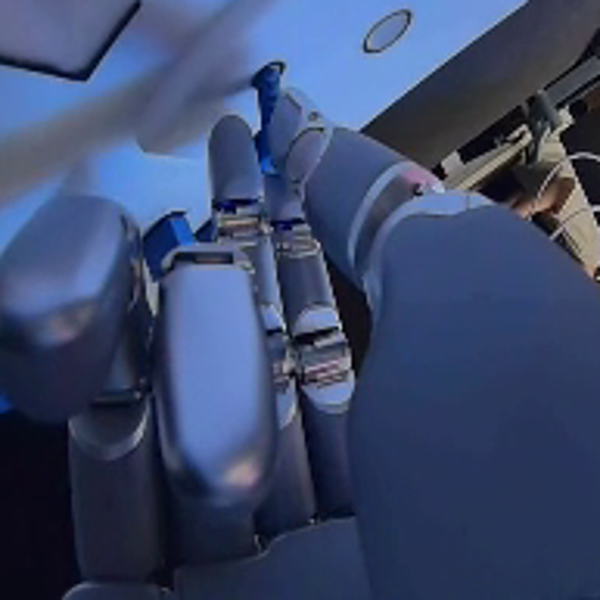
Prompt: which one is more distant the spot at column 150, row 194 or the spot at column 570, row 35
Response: The spot at column 570, row 35

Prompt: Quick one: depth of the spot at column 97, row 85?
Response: 9.8 cm

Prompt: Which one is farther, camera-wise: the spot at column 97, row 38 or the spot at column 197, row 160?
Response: The spot at column 197, row 160

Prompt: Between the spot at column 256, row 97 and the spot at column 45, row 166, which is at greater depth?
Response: The spot at column 256, row 97

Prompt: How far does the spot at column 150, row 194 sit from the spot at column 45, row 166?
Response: 5.2 cm

